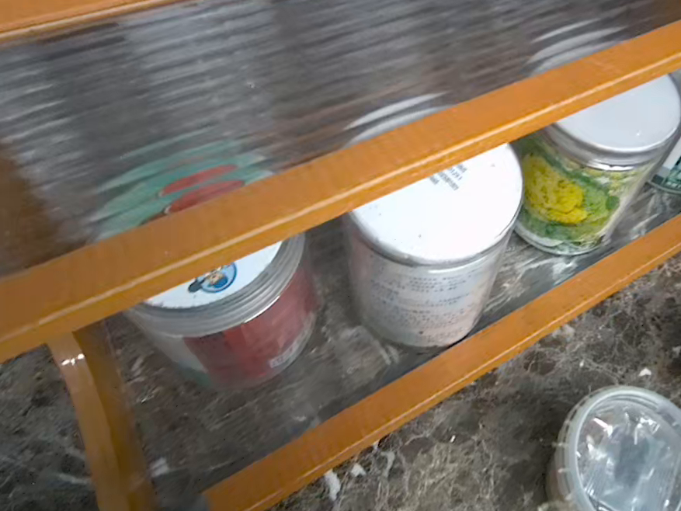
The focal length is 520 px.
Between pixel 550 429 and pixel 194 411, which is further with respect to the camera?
pixel 194 411

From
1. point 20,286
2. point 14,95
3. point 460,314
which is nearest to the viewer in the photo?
point 20,286

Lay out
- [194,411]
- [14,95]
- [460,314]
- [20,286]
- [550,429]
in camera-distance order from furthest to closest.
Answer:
[194,411], [550,429], [460,314], [14,95], [20,286]

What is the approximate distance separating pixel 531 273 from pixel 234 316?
187 millimetres

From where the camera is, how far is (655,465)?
0.215 meters

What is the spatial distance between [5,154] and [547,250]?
0.268 meters

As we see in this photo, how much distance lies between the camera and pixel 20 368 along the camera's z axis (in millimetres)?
333

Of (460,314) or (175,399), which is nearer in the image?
(460,314)

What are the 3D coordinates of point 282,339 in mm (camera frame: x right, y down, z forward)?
(-26, 38, 276)

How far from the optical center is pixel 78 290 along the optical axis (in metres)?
0.166

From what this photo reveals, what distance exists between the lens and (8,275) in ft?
0.567

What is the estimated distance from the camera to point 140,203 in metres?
0.187

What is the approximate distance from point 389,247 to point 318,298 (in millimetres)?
126

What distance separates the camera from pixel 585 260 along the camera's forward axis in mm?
320

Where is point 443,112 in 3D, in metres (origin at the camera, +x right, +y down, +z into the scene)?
(0.039, -0.051, 0.192)

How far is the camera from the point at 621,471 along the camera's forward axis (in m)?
0.217

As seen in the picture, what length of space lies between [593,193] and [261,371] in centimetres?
19.5

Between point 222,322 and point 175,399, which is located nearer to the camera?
point 222,322

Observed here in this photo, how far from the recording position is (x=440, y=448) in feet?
0.944

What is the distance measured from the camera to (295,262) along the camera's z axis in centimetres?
24.2

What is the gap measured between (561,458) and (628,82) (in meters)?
0.158

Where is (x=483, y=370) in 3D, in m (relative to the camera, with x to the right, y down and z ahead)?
(0.079, 0.060, 0.282)

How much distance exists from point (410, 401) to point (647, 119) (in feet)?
0.606
